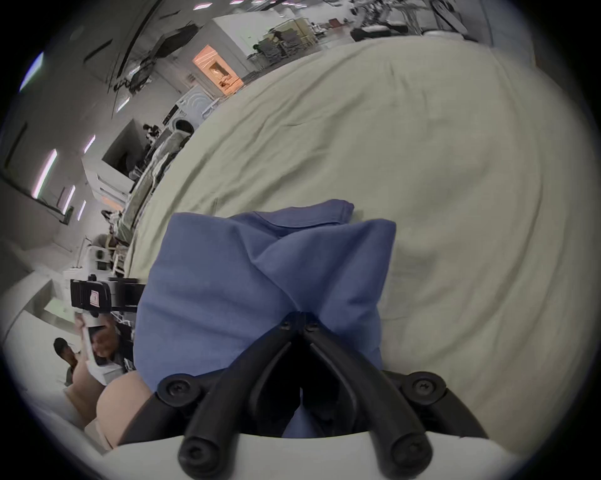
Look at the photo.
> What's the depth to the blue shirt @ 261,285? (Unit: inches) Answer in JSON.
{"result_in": 4.1}
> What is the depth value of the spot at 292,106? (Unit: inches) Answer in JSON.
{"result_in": 9.9}
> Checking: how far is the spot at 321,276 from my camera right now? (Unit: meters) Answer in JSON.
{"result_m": 0.092}
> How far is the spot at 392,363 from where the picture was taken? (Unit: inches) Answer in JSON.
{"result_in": 2.9}
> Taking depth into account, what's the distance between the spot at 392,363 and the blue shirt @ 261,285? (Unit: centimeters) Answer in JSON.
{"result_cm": 8.9}
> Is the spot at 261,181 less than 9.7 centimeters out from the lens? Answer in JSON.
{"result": false}
